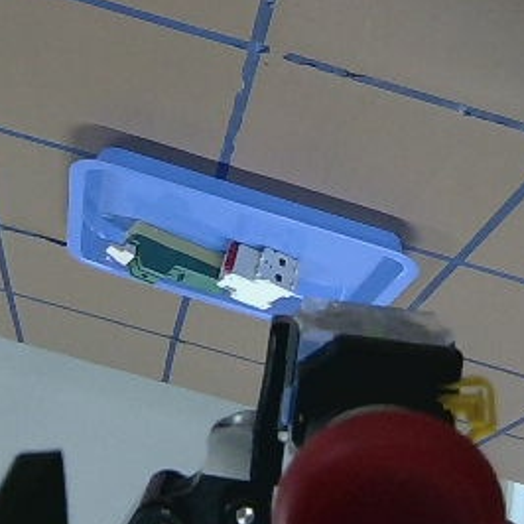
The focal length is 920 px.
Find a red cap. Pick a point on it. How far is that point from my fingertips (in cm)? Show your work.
Where the fingertips would meet: at (339, 466), depth ≈ 16.0 cm
Red cap: at (389, 511), depth ≈ 15.3 cm
Forward = object depth - fingertip depth = 15.3 - 16.0 = -0.7 cm
Right of the fingertips ≈ 0.8 cm
Down from the fingertips ≈ 0.5 cm
Straight-line distance = √(forward² + right² + down²) = √((-0.7)² + 0.8² + 0.5²) = 1.2 cm
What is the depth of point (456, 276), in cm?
89.4
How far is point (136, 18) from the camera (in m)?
0.659
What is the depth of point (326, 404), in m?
0.202
